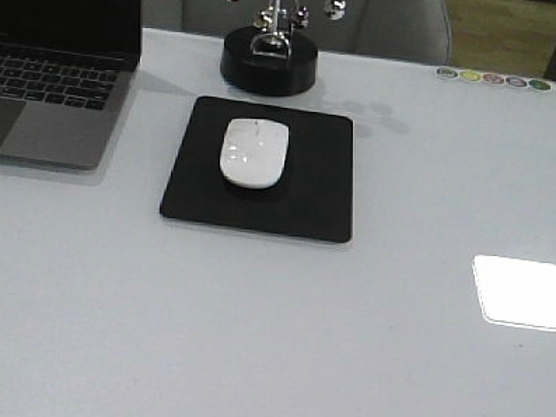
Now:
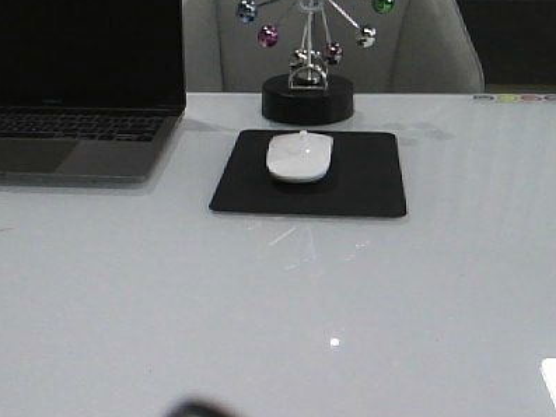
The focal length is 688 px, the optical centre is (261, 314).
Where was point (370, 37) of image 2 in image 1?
[339, 10]
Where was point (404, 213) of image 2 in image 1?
[348, 238]
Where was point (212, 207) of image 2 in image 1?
[162, 212]
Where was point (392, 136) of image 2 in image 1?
[349, 122]
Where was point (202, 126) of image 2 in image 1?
[157, 84]
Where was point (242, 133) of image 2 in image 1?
[199, 102]
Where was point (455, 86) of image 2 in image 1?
[421, 53]
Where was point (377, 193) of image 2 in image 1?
[325, 208]
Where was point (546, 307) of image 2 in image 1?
[462, 371]
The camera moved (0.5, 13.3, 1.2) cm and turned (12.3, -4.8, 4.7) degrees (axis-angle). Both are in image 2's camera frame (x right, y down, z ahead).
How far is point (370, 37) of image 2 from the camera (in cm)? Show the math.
In image 1: (339, 10)
Lens distortion: small
Without the rotation = (339, 10) rotated by (-12.3, 4.8, -4.7) degrees = (373, 164)
Disparity in y = 164 - 37 = 127 px
Pixels from centre = 164 - 314 = -150 px
Depth = (focal length * move down - pixels from centre * move ahead) / disparity = (688 * 13.3 - (-150) * 1.2) / 127 = (9150.4 - (-180)) / 127 = 9330.4 / 127 = 73.5 cm
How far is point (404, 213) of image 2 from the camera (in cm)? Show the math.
In image 1: (348, 238)
Lens distortion: small
Without the rotation = (348, 238) rotated by (-12.3, 4.8, -4.7) degrees = (407, 377)
Disparity in y = 377 - 213 = 164 px
Pixels from centre = 377 - 314 = 63 px
Depth = (focal length * move down - pixels from centre * move ahead) / disparity = (688 * 13.3 - 63 * 1.2) / 164 = (9150.4 - 75.6) / 164 = 9074.8 / 164 = 55.3 cm
